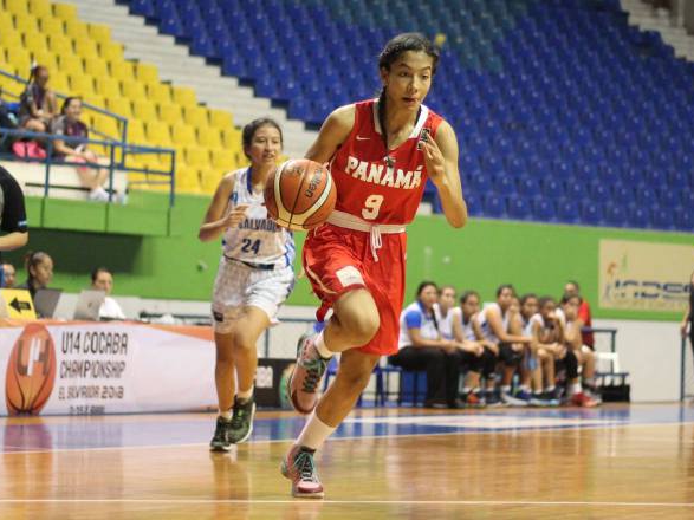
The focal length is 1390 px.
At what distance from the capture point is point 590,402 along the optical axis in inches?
772

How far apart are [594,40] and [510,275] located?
26.5ft

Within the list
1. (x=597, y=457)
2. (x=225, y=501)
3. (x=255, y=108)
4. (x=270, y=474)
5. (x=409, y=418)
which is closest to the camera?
(x=225, y=501)

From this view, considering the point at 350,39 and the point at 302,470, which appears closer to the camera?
the point at 302,470

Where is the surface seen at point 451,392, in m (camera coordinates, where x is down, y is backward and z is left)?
(1.65, -17.29, -1.29)

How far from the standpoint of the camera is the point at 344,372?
6.38 meters

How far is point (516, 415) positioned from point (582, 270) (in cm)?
876

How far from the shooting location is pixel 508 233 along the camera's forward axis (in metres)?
23.0

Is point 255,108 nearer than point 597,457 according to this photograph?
No

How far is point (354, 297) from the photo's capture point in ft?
20.0

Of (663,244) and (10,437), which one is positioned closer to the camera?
(10,437)

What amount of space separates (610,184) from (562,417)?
35.0 ft

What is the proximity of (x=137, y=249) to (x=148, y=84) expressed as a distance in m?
3.33

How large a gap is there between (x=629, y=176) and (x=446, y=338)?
8901 mm

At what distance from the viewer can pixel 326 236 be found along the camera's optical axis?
6.45 meters

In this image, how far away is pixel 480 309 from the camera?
21.5 metres

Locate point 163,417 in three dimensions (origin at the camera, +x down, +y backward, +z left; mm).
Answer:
(1524, -13414, 1770)

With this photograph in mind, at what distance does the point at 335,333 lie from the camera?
20.4 feet

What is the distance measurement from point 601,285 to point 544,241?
146 cm

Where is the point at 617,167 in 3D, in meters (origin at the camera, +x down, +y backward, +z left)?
(-1.73, -25.95, -5.03)

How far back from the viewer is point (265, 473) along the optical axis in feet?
24.6

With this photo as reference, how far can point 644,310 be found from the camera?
2462 cm

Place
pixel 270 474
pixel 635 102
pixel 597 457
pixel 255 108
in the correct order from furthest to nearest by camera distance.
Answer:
pixel 635 102 → pixel 255 108 → pixel 597 457 → pixel 270 474
